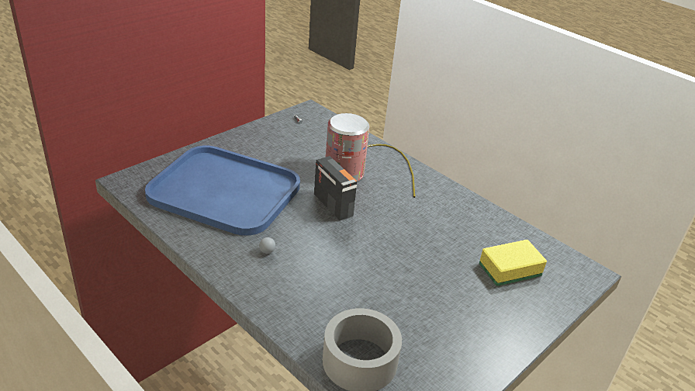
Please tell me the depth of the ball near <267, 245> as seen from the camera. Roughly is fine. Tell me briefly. Close to 100 centimeters.
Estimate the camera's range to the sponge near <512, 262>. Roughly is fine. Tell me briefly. Roughly 99 centimeters from the viewpoint.
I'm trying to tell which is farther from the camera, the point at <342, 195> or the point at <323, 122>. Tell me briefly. The farther one is the point at <323, 122>.
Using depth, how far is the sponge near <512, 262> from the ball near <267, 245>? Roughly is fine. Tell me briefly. 38 centimeters
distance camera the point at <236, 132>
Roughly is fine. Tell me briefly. 130 centimeters, roughly.
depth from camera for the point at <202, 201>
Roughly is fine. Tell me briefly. Depth: 110 centimeters.
